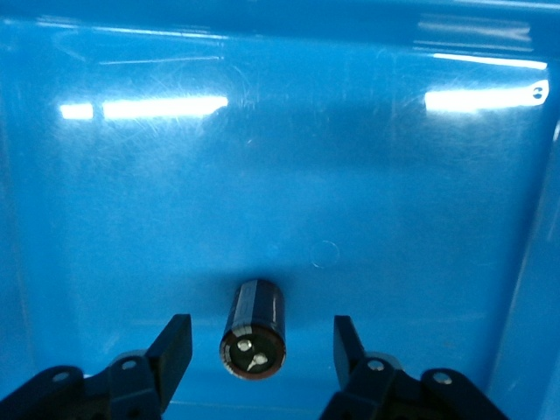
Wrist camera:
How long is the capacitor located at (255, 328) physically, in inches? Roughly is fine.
About 2 inches.

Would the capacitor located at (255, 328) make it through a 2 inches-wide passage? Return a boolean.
True

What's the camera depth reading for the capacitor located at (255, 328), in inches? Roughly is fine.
About 6 inches.

